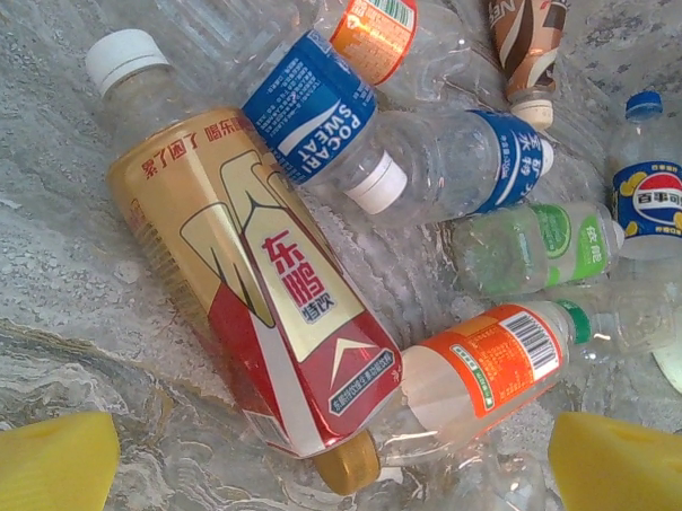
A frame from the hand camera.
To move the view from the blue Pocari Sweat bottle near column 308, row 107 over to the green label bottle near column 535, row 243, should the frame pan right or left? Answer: right
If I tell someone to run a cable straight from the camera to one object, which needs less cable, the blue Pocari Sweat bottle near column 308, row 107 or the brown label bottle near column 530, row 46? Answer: the blue Pocari Sweat bottle
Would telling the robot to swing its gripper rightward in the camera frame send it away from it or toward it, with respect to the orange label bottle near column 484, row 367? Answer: toward it
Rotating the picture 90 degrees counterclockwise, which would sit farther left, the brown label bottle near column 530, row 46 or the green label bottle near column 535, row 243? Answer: the brown label bottle
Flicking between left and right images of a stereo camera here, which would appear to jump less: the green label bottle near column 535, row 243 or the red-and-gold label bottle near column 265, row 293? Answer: the green label bottle
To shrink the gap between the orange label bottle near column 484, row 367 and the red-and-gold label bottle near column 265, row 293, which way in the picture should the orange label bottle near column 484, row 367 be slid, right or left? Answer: left
